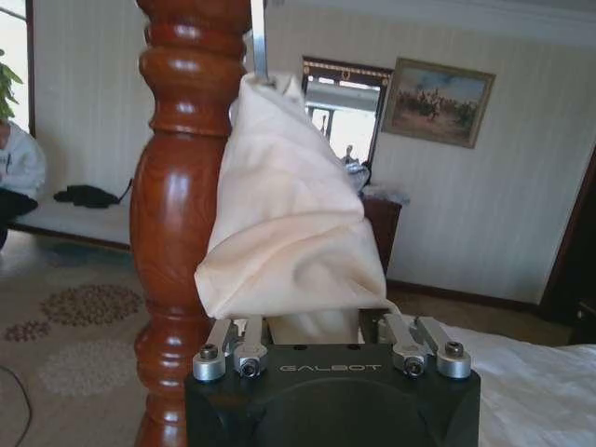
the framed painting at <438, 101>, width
Around 80.1 cm.
